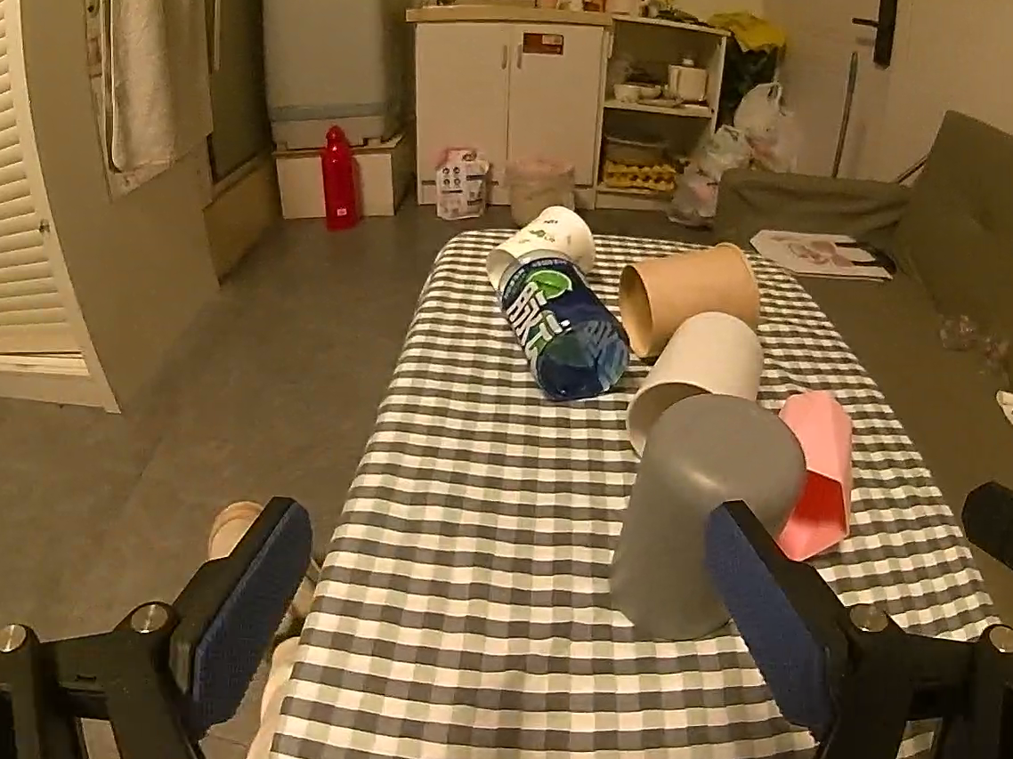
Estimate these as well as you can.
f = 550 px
**Say how far the white cup at column 712, row 355 is from the blue bottle at column 573, row 339. Report lengths in cm. Round it.**
Looks like 9 cm.

**Is the white cup at column 712, row 355 nearer the camera than the brown paper cup at column 662, row 291, or is it the reverse?**
It's the white cup.

**Sanity check: how long is the blue bottle really (cm)? Round it.**
It measures roughly 12 cm.

